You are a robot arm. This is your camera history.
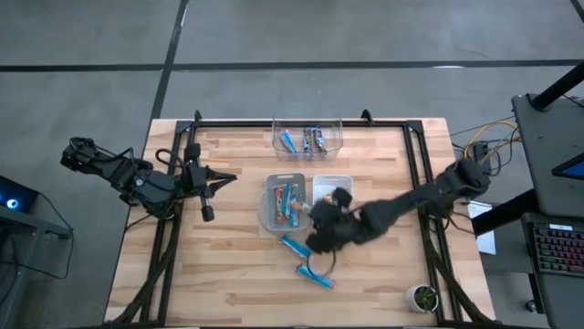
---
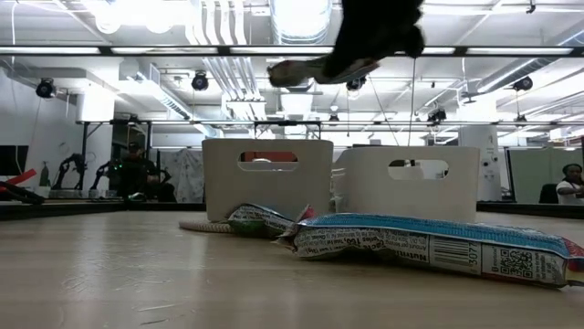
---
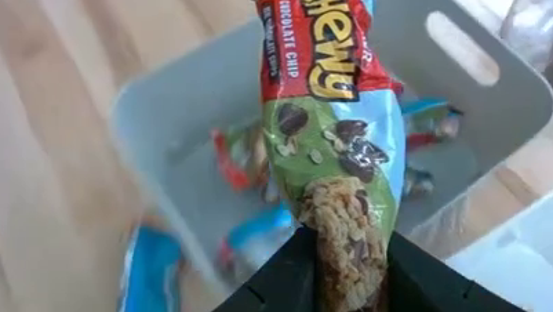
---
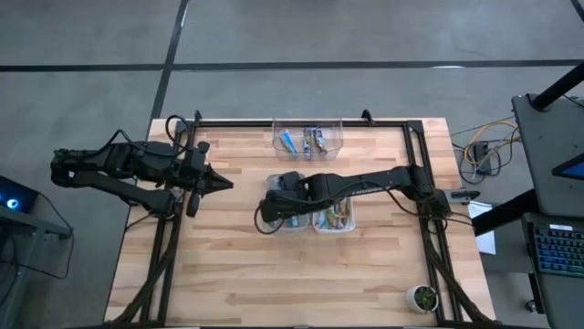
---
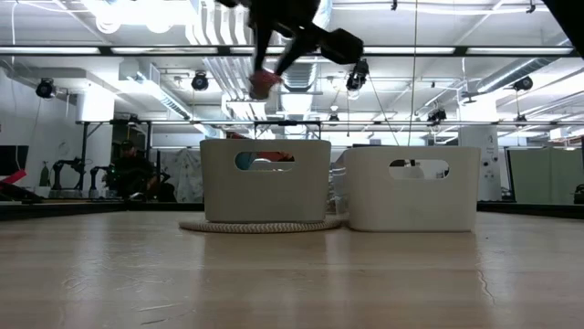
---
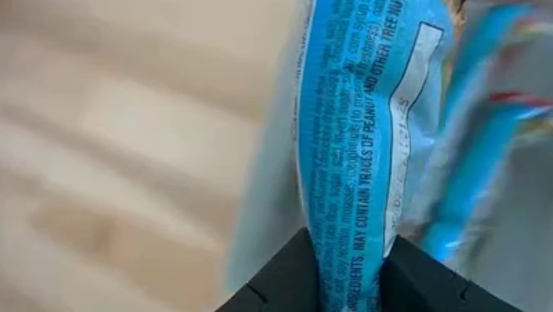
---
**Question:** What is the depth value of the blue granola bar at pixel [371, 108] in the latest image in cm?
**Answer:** The depth is 7.9cm.

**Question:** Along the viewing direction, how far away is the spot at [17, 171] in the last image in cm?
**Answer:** The depth is 36.5cm.

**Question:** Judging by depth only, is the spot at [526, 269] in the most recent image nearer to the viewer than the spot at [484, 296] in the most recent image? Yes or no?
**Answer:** no

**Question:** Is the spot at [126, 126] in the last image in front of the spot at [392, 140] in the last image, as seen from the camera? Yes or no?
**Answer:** no

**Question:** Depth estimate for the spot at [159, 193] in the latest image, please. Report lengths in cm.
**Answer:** Somewhere near 31.7cm.

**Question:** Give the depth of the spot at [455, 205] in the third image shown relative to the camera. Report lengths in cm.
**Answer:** It's roughly 22.5cm from the lens.

